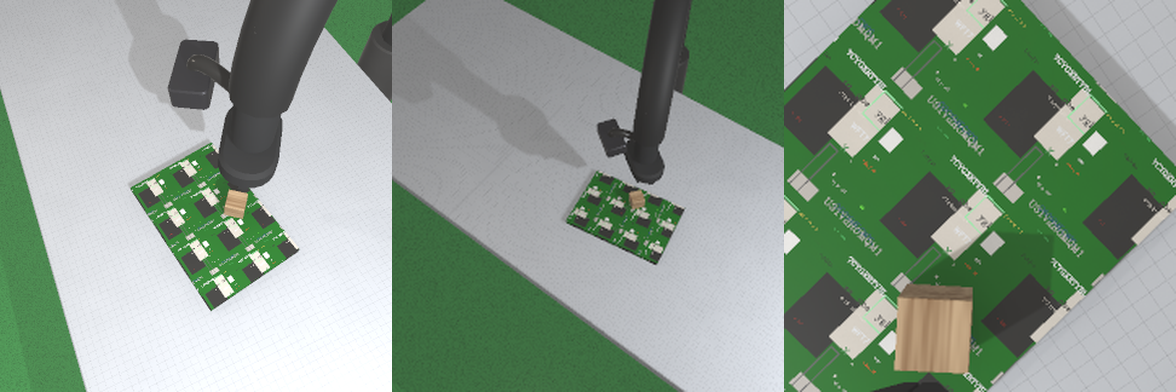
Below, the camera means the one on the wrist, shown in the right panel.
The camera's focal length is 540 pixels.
[request] Tell me how far into the scene point [1083, 389] sits, measured from the camera.
[reply] 228mm
[request] Tell me how far into the scene the book @ [889, 202] sits, measured from the camera.
[reply] 216mm
[request] Tell me how far into the scene point [968, 112] sits, measured from the camera.
[reply] 216mm
[request] Tell me how far into the scene the block @ [934, 329] sits, measured from the camera.
[reply] 191mm
[request] Tell me how far into the scene point [1002, 113] sits, measured from the camera.
[reply] 216mm
[request] Tell me how far into the scene point [989, 317] sits, measured from the camera.
[reply] 217mm
